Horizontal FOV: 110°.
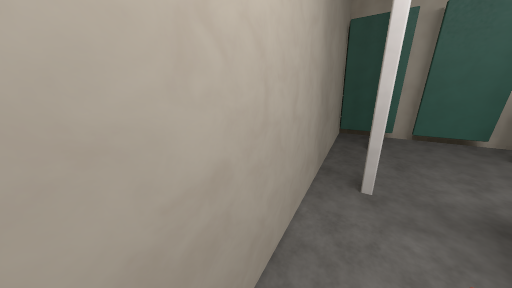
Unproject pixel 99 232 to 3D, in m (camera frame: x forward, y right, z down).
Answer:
(0.609, -0.528, 0.299)

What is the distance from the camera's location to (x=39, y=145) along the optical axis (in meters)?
0.471

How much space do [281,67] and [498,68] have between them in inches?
160.33

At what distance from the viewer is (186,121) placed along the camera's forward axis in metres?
0.834

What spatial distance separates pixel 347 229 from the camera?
2.194 meters

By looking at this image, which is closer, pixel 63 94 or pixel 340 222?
pixel 63 94

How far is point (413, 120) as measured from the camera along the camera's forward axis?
4.017 meters

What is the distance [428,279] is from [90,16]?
282.9 centimetres

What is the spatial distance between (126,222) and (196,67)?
701 mm

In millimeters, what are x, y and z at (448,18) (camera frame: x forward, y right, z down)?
(3046, 3250, -2119)

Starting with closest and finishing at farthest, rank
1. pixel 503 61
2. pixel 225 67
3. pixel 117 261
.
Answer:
1. pixel 117 261
2. pixel 225 67
3. pixel 503 61

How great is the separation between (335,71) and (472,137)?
2.904m

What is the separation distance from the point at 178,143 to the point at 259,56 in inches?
32.92

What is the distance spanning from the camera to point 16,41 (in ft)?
1.376

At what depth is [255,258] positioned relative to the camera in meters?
1.654

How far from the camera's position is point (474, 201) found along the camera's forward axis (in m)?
2.394

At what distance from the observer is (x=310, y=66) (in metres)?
2.187

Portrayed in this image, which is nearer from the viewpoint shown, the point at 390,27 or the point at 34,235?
the point at 34,235

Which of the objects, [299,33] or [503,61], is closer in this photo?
[299,33]

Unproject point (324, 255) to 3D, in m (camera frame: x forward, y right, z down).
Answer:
(1.933, 0.734, 1.195)

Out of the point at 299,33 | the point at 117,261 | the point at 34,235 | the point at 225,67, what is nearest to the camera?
the point at 34,235

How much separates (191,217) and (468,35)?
16.090ft

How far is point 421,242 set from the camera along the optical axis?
1.960 metres
